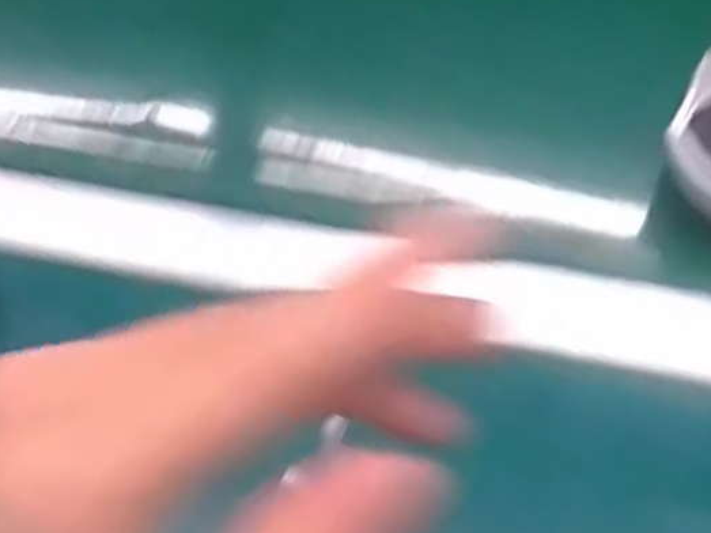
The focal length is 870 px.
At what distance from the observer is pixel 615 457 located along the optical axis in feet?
1.196

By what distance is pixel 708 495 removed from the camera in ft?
1.163

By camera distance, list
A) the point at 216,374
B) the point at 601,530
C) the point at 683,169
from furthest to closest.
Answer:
1. the point at 683,169
2. the point at 601,530
3. the point at 216,374

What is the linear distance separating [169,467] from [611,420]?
28.4 cm

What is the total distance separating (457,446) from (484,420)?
16 mm

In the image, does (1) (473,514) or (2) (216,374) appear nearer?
(2) (216,374)

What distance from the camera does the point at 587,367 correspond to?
370 mm

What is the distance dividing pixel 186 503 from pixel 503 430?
258 millimetres

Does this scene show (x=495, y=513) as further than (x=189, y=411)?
Yes

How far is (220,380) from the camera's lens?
4.77 inches

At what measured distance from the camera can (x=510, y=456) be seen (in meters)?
0.363

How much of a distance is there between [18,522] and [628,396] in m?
0.297

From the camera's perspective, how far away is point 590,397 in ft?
1.210

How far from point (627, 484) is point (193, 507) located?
0.282m

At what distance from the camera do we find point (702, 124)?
0.450 m

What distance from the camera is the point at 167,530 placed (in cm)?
12.4

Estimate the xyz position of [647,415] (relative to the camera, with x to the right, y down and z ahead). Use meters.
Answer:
(0.127, 0.065, 0.366)

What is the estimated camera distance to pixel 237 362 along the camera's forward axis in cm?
12.1

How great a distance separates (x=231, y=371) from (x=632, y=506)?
28.8 centimetres

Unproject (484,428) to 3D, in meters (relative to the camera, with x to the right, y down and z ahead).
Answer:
(0.055, 0.069, 0.363)

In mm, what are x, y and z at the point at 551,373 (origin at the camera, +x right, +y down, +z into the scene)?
(85, 46, 369)

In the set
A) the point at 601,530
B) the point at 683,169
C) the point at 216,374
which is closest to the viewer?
the point at 216,374

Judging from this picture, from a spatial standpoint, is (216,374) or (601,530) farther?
(601,530)
